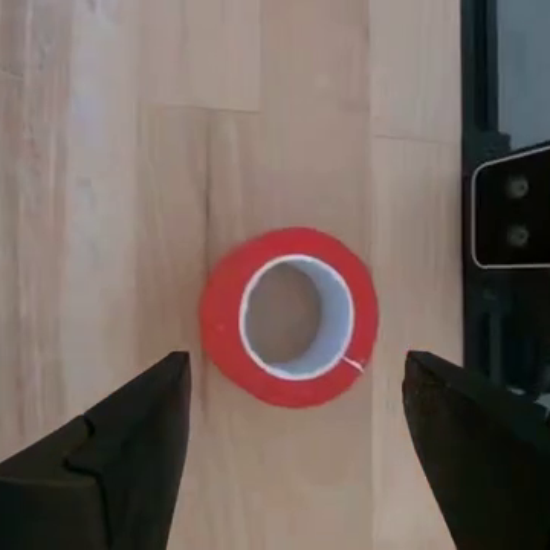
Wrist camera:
The along-axis distance from the fingertips to the red tape roll at (x=289, y=320) works out to 3 inches.
